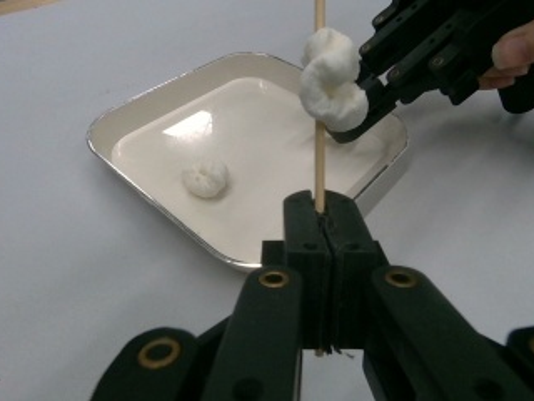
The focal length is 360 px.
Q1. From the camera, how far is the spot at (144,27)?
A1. 0.341 meters

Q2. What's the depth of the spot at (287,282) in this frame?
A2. 0.070 meters

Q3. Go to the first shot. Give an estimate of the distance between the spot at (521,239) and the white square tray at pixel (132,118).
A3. 0.238 meters

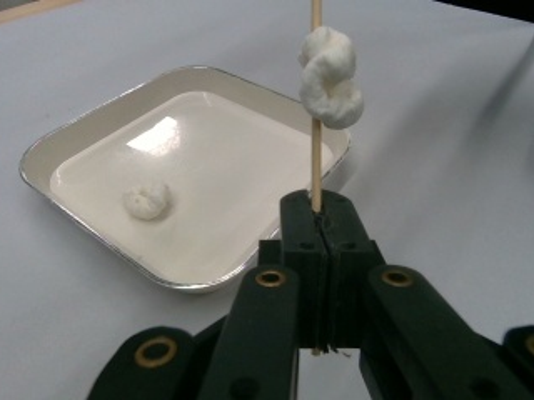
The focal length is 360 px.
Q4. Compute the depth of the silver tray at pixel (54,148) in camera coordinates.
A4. 0.218 meters

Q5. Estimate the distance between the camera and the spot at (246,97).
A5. 0.265 meters

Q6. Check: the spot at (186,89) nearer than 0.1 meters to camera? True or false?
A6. False

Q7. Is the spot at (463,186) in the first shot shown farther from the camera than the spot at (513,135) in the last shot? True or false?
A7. False

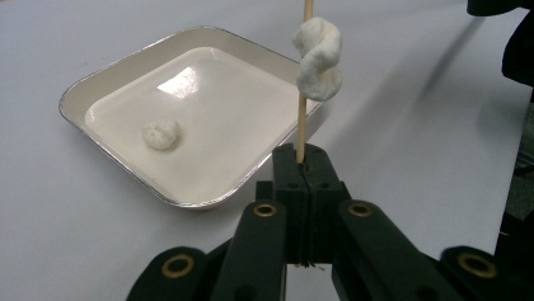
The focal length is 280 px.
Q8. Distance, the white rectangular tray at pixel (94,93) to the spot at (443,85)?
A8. 0.292 meters

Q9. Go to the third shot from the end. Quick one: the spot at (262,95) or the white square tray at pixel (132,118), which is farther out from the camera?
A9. The spot at (262,95)

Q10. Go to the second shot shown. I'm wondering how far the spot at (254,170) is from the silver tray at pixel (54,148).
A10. 0.120 meters

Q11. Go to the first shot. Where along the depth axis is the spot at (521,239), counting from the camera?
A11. 0.190 meters

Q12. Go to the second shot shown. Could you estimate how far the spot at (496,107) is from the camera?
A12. 0.279 meters

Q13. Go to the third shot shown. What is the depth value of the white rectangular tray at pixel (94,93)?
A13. 0.208 meters

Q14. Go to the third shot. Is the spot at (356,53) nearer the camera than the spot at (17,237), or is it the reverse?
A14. The spot at (17,237)

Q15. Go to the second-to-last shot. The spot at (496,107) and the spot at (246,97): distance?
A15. 0.197 meters

